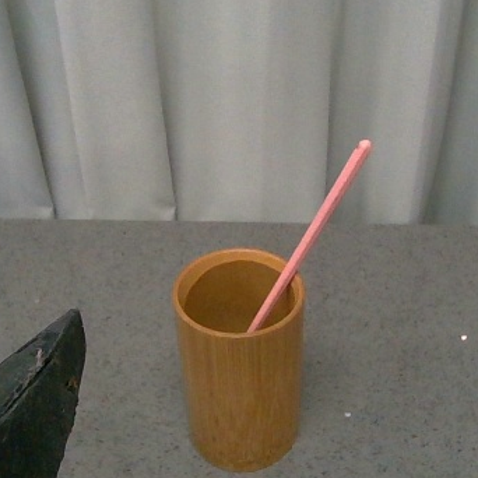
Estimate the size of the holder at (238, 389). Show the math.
True span ≈ 14.9 cm
Opposite edges: (239, 249), (239, 470)
Span in the image = 470 − 249 = 221 px
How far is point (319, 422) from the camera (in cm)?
40.9
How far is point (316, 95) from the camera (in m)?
0.569
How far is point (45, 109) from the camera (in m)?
0.597
